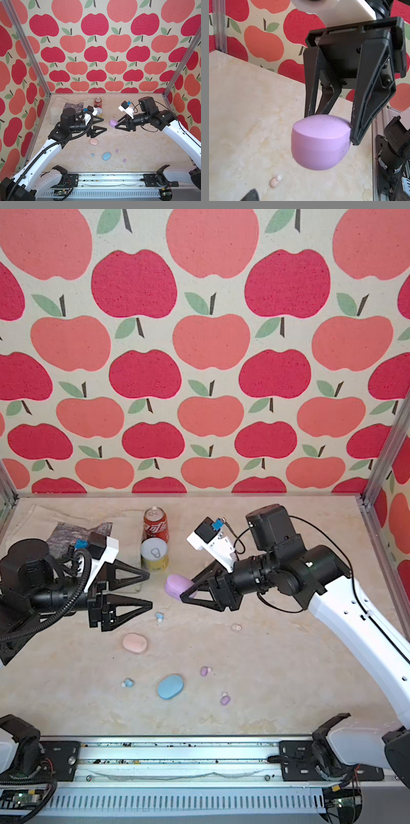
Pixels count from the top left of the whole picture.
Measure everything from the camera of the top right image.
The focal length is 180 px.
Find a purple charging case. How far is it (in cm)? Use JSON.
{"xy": [319, 142], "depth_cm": 11.5}
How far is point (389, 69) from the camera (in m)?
0.159
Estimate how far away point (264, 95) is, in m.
0.636
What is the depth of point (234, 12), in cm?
75.7
